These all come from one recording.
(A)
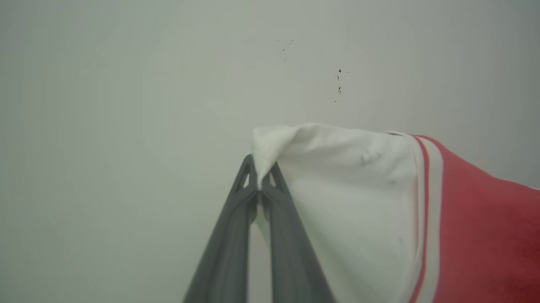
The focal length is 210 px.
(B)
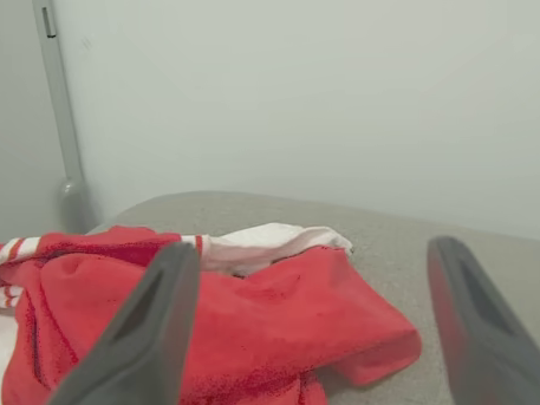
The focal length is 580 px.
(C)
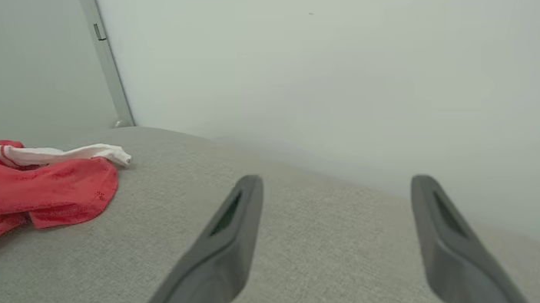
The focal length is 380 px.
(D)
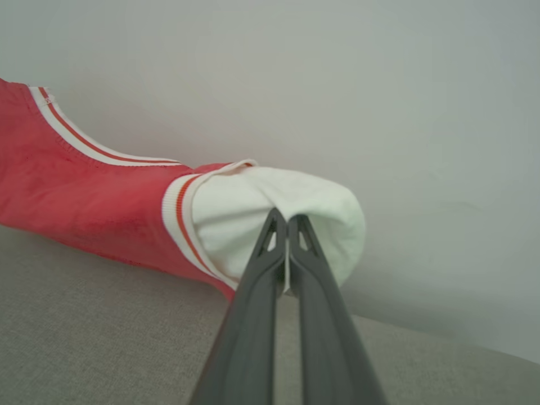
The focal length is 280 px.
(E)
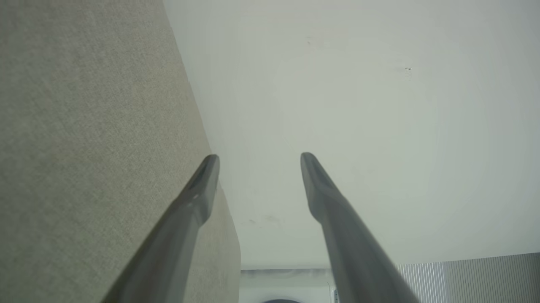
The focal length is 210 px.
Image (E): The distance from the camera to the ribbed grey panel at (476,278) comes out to 102.3cm.
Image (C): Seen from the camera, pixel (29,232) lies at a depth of 38.5cm.
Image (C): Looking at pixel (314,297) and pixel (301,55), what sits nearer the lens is pixel (314,297).
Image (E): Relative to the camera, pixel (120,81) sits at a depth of 18.9cm.
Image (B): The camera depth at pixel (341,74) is 63.7cm.
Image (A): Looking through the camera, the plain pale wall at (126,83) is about 33.0cm away.
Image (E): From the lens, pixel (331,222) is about 7.2cm away.
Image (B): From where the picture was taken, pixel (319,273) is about 33.0cm away.
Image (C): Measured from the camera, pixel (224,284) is 8.0cm away.
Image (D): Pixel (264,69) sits 26.9cm from the camera.
